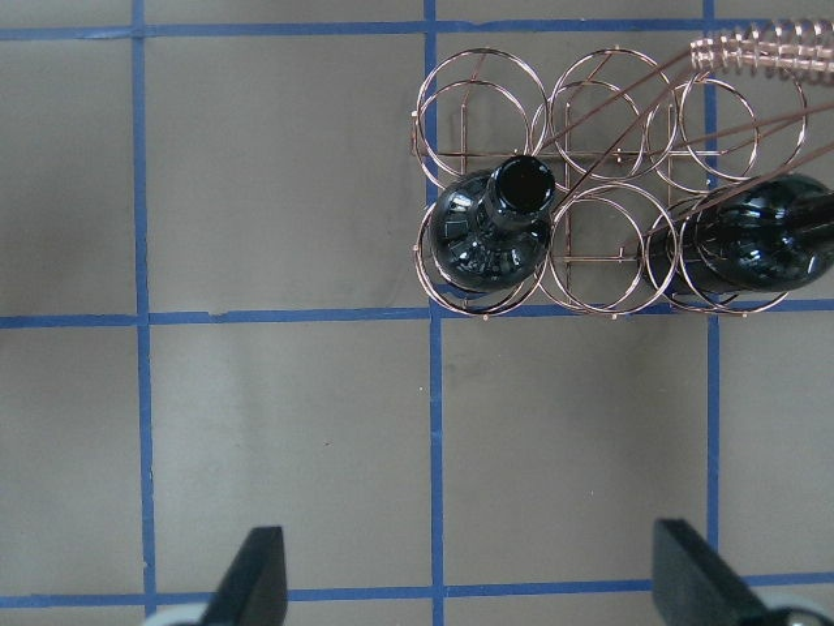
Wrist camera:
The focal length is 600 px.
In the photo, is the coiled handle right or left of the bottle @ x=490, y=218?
right
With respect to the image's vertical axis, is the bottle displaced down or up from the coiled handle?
down
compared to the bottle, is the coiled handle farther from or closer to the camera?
closer
